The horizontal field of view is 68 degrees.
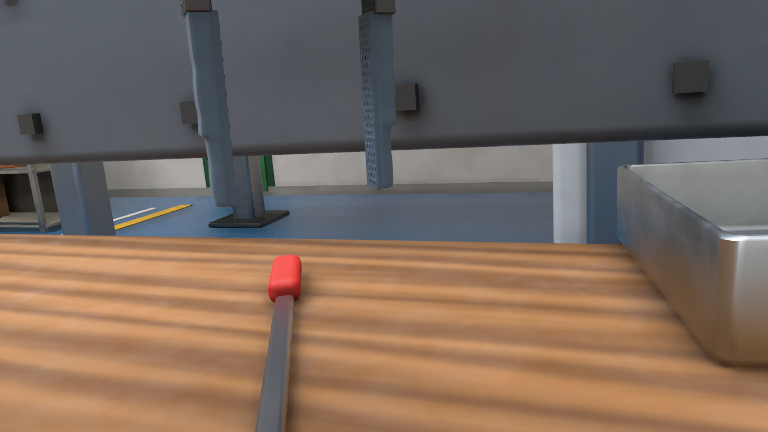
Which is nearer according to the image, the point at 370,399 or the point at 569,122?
the point at 370,399

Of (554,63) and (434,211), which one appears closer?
(554,63)

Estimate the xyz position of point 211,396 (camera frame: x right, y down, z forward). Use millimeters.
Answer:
(-105, 110, 349)

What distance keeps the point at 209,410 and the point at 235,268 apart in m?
0.294

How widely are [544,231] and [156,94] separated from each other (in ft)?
11.486

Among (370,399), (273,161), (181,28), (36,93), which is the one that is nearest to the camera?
(370,399)

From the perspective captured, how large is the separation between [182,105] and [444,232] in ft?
11.399

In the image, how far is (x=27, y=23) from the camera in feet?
2.778

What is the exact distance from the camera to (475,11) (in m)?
0.638

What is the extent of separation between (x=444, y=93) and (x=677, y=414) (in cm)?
45.4

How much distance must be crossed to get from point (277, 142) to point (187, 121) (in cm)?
13.1

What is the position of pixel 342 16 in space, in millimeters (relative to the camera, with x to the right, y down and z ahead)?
(-50, -239, 688)

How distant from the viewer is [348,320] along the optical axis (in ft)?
1.480

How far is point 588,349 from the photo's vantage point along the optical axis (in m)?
0.373

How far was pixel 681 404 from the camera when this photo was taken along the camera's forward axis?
0.998 ft

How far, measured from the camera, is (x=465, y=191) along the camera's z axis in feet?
18.449

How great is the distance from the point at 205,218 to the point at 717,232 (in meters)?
5.340

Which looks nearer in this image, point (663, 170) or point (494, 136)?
point (663, 170)

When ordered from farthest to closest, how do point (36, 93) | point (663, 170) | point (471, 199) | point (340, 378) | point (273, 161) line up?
point (273, 161) > point (471, 199) > point (36, 93) > point (663, 170) > point (340, 378)

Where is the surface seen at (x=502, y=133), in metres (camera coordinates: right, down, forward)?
(0.136, -0.094, 0.658)

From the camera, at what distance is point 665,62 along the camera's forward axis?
58.8 centimetres

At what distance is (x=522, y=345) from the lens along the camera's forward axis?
1.267ft

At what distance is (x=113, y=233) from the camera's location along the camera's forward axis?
3454 mm
